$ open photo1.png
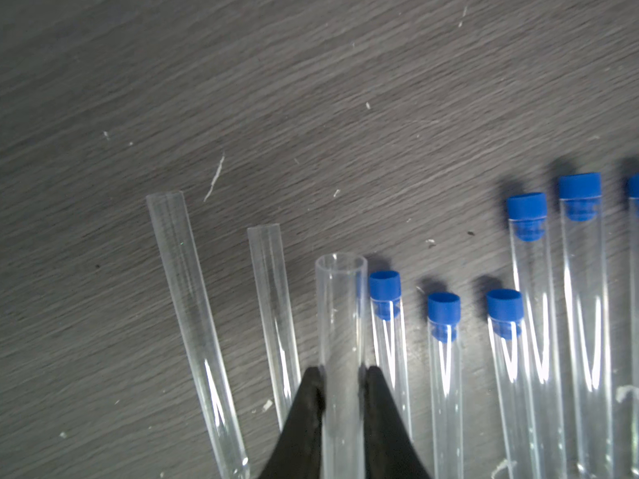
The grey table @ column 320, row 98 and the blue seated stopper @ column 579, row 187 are 128 mm apart.
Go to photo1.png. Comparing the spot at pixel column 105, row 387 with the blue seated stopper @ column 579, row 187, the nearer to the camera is the blue seated stopper @ column 579, row 187.
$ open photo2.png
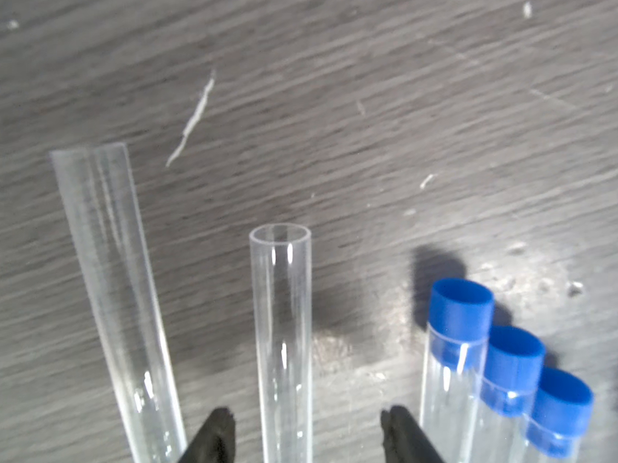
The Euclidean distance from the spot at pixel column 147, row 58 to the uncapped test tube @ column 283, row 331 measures 75 mm.
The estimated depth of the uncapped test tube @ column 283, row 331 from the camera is 106 mm.
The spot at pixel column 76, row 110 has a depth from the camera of 87 mm.
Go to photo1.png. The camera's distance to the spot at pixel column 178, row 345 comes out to 152 mm.
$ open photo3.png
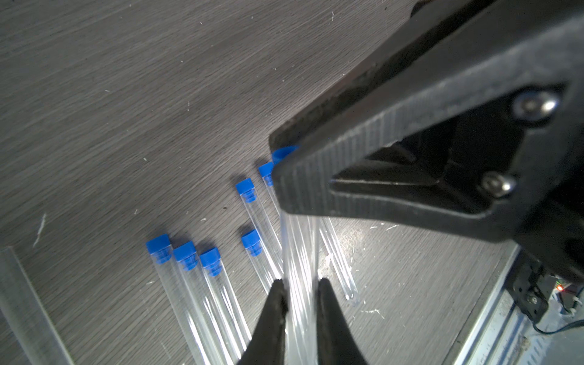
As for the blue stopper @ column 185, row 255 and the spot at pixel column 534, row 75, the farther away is the blue stopper @ column 185, row 255.
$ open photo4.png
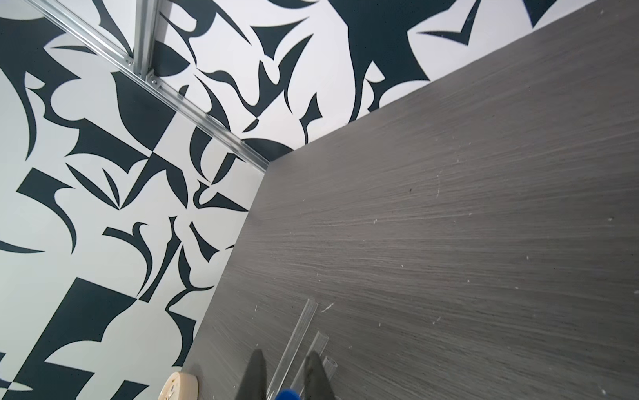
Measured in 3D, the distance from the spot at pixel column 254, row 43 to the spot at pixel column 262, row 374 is 565 mm.
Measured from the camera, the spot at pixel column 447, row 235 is 279 mm away.
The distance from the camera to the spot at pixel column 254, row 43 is 518 mm.
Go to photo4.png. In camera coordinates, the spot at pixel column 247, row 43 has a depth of 523 mm.
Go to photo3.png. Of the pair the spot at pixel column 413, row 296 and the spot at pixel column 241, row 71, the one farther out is the spot at pixel column 413, row 296.
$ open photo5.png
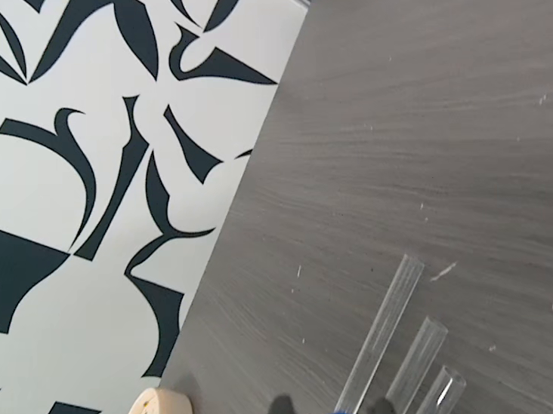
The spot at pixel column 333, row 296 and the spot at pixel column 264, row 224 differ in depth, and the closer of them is the spot at pixel column 333, row 296.
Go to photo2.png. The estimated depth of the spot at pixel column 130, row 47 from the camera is 84 mm.
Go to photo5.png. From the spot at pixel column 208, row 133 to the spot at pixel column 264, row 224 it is 195 mm.
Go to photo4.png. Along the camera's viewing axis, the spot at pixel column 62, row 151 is 544 mm out.
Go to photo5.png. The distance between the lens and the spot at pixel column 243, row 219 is 709 mm.
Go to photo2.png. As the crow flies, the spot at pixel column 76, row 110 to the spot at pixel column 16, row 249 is 40 mm.
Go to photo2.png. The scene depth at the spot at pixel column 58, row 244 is 96 mm.
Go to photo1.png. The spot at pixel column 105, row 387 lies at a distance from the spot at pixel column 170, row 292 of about 63 mm.
